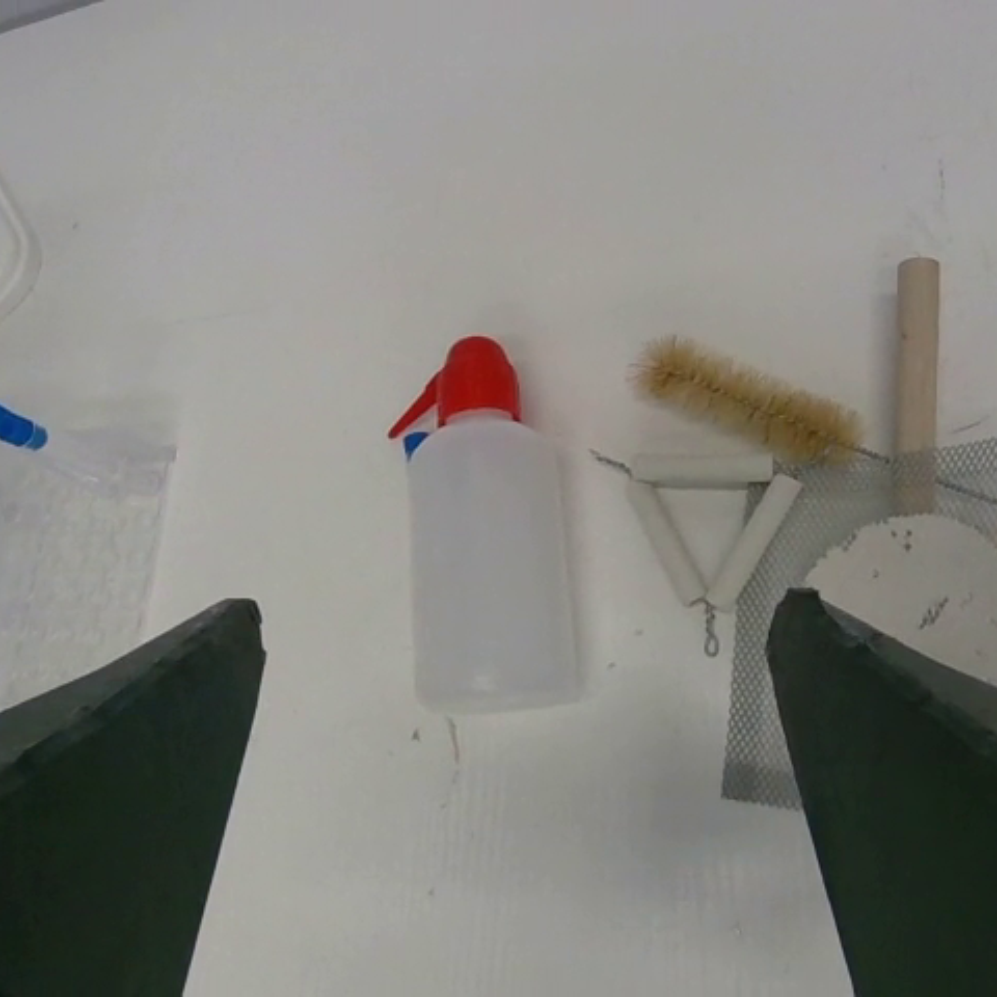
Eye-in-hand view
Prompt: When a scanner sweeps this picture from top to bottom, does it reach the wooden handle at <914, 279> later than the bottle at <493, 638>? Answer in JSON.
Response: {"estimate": "no"}

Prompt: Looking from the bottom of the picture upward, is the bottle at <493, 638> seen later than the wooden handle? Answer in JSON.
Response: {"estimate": "no"}

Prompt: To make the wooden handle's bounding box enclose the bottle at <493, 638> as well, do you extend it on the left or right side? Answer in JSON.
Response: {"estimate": "left"}

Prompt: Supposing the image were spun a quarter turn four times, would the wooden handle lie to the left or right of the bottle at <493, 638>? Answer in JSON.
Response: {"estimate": "right"}

